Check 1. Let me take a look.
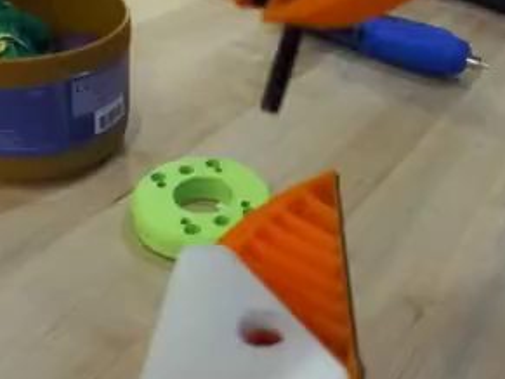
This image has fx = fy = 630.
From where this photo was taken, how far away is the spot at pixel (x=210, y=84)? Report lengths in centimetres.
57 centimeters.
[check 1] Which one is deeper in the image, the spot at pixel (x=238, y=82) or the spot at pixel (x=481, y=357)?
The spot at pixel (x=238, y=82).
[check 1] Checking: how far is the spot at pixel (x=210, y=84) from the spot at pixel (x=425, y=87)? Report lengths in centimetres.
20 centimeters.
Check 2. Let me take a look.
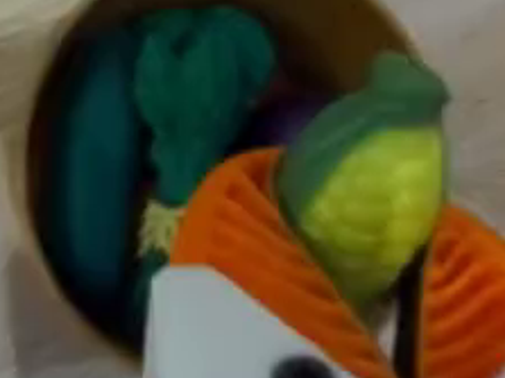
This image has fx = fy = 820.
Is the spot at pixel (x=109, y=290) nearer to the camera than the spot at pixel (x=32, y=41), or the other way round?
The spot at pixel (x=109, y=290).
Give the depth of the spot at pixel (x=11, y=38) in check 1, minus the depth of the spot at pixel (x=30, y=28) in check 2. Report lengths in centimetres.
8 centimeters.
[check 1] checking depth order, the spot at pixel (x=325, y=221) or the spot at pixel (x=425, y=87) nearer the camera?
The spot at pixel (x=325, y=221).
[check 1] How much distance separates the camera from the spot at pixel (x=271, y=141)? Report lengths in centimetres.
50 centimeters.
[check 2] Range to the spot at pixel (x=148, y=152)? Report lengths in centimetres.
27 centimeters.
